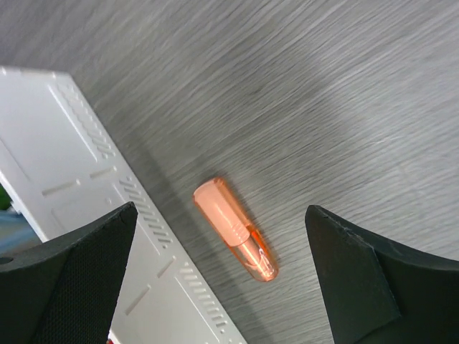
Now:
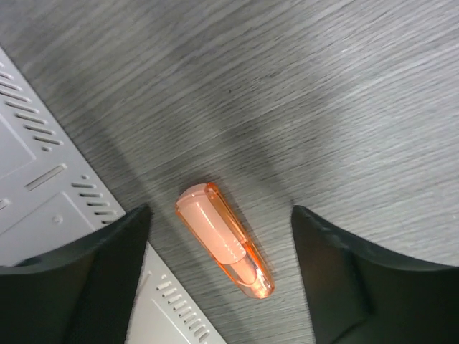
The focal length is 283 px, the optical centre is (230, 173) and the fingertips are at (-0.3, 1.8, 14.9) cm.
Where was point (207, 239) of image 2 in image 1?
[217, 223]
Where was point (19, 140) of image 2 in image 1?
[88, 147]
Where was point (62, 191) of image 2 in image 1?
[112, 183]
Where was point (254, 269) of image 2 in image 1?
[258, 250]
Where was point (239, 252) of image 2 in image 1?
[244, 233]
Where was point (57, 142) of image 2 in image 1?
[111, 153]
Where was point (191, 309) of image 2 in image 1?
[212, 300]
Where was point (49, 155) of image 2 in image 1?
[105, 160]
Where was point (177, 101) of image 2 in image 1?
[192, 118]
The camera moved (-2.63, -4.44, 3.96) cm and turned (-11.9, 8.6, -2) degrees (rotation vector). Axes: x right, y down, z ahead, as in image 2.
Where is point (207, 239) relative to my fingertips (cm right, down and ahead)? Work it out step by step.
Match in image 1: (217, 223)
Lens distortion: small
Without the rotation = (217, 223) rotated by (11.9, -8.6, 2) degrees = (173, 163)
Parallax in y = 163 - 239 = -76 px
Pixels from centre = 163 - 173 = -10 px
Depth = (focal length * move down - pixels from centre * move ahead) / parallax = (283 * (-4.44) - (-10) * 3.96) / (-76) = (-1256.52 - (-39.6)) / (-76) = -1216.92 / (-76) = 16.0 cm
Right of the camera = (x - centre x) * depth / focal length = (207 - 230) * 16.0 / 283 = -1.3 cm
Down from the camera = (y - centre y) * depth / focal length = (239 - 173) * 16.0 / 283 = 3.7 cm
Offset = (right, down, depth) - fingertips = (-1.3, 3.7, 16.0) - (-0.3, 1.8, 14.9) = (-1.0, 1.9, 1.1) cm
Is that point where the fingertips would close? no
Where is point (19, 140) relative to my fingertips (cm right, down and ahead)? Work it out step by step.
Match in image 1: (88, 147)
Lens distortion: small
Without the rotation = (88, 147) rotated by (11.9, -8.6, 2) degrees = (24, 73)
Parallax in y = 73 - 140 = -67 px
Pixels from centre = 73 - 173 = -100 px
Depth = (focal length * move down - pixels from centre * move ahead) / parallax = (283 * (-4.44) - (-100) * 3.96) / (-67) = (-1256.52 - (-396)) / (-67) = -860.52 / (-67) = 12.8 cm
Right of the camera ~ -9.7 cm
Down from the camera ~ -1.6 cm
Offset = (right, down, depth) - fingertips = (-9.7, -1.6, 12.8) - (-0.3, 1.8, 14.9) = (-9.4, -3.4, -2.1) cm
Is that point where the fingertips would close? no
